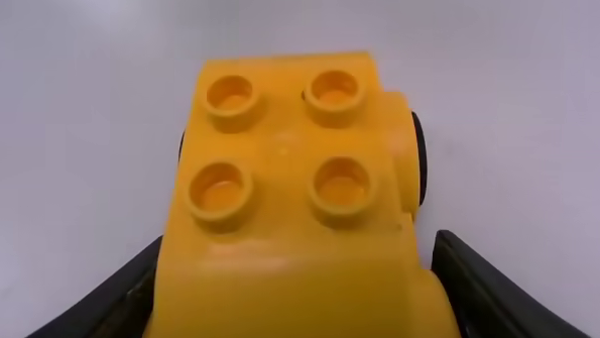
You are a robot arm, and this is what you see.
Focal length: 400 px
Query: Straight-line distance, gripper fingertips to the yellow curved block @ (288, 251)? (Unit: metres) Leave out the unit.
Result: 0.045
